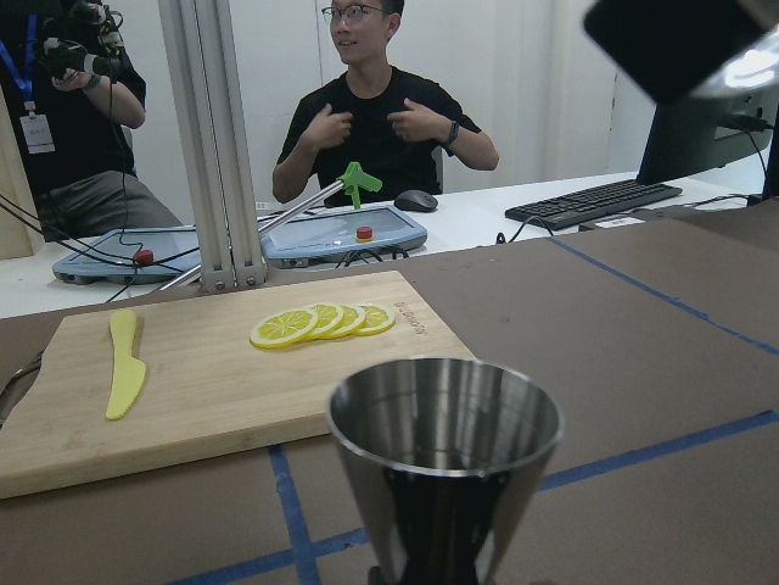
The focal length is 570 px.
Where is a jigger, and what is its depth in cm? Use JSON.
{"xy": [447, 441], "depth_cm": 14.1}
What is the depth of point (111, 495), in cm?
33.2
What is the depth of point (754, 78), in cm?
16.6
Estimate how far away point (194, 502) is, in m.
0.324
